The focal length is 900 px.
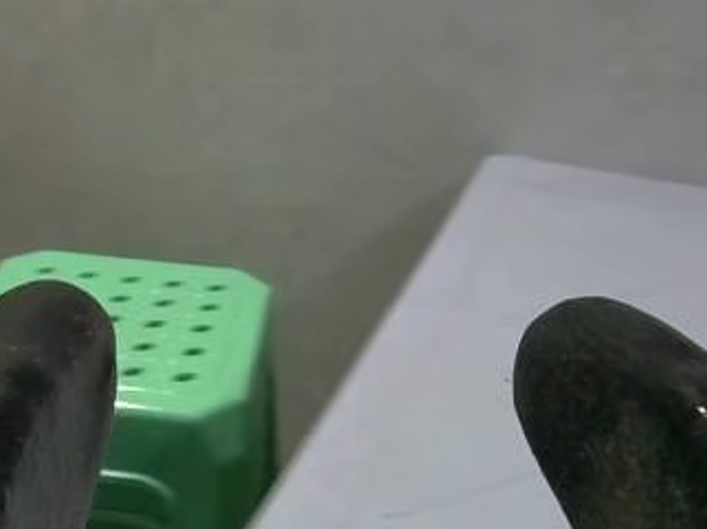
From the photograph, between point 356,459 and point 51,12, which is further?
point 51,12

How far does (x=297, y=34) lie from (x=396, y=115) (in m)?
0.119

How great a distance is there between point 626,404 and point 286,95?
787 mm

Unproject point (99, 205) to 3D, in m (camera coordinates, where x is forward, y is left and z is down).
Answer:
(0.924, 0.269, -0.063)

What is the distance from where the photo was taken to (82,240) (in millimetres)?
945

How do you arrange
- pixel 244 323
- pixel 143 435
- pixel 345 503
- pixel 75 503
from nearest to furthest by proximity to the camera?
pixel 75 503 → pixel 345 503 → pixel 143 435 → pixel 244 323

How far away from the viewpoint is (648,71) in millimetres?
834

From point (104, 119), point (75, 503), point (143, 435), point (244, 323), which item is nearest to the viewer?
point (75, 503)

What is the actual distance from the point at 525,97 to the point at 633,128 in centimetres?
10.3

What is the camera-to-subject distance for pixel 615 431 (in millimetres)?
85

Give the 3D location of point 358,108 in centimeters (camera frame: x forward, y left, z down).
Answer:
(83.9, -0.4, -14.6)

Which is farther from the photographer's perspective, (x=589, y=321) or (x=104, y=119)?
(x=104, y=119)

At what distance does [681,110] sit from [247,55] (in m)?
0.402

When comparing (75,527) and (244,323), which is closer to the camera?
(75,527)

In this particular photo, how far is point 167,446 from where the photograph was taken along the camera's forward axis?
2.083 feet

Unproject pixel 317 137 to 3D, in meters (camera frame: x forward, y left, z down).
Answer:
(0.852, 0.036, -0.122)

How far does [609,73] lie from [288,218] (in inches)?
12.75

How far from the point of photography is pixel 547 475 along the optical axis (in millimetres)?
101

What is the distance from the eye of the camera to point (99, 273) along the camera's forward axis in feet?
2.587

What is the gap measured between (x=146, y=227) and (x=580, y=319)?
2.806 ft

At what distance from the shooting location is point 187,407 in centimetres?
63.7

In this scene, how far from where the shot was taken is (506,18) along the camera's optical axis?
32.12 inches

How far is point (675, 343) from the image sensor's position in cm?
8.9
